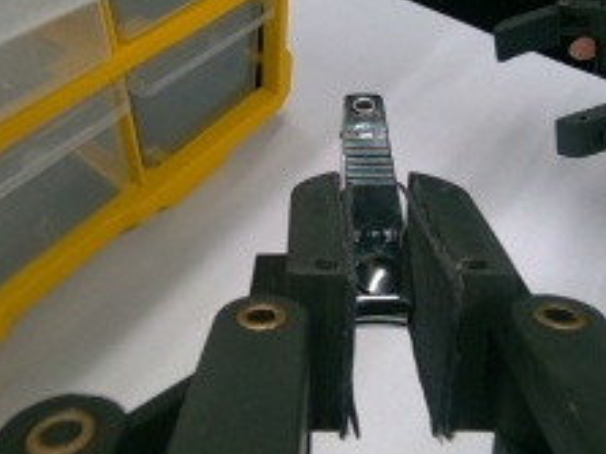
Tell me the distance from the viewpoint to pixel column 91, row 197.
Options: 0.540 m | 0.331 m | 0.882 m | 1.440 m
0.331 m
Estimate how far from the lens the small metal nail clipper @ column 365, row 183 is.
Options: 0.098 m | 0.062 m | 0.153 m
0.098 m
What is the direct line distance between the small metal nail clipper @ column 365, row 183 and pixel column 17, row 169?
Options: 0.212 m | 0.426 m
0.212 m
How far is pixel column 17, row 169 from where the picture was taken?
Options: 0.260 m | 0.178 m | 0.380 m
0.260 m
From the camera, how far is pixel column 550, row 161?
Options: 0.211 m | 0.869 m | 0.428 m
0.428 m
